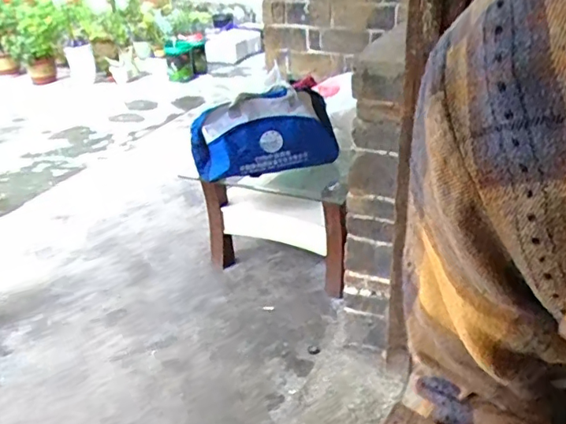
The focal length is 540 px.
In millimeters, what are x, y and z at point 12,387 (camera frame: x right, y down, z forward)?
(-921, 597, 1835)

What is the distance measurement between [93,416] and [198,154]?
0.93 meters

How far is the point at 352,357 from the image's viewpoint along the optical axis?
5.523 feet

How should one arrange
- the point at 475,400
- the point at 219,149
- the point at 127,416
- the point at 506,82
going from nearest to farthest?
the point at 506,82
the point at 475,400
the point at 127,416
the point at 219,149

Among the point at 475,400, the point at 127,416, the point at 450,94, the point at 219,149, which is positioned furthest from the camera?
the point at 219,149

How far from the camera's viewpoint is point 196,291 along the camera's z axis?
223.4 cm

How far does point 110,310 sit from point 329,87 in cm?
127.4

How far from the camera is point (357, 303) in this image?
1619mm

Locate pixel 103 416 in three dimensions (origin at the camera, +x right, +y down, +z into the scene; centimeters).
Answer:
(-55.8, 63.6, 167.8)

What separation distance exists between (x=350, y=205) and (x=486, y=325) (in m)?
1.24

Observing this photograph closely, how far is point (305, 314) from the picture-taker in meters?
2.03

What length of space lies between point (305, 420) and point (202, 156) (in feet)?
3.19

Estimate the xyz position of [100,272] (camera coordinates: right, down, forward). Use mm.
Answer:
(-836, 276, 2472)

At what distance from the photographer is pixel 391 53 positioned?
129.5cm

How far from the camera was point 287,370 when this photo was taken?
177.4 cm

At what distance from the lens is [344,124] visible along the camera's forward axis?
7.011 ft

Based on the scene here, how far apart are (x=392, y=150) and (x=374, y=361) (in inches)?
26.79

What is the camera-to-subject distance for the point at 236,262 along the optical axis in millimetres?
2379

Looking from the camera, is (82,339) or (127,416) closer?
(127,416)

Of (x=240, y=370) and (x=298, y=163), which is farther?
(x=298, y=163)

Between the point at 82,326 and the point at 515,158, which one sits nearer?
the point at 515,158

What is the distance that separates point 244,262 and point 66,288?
79.8 centimetres

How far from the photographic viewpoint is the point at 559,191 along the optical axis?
17.2cm
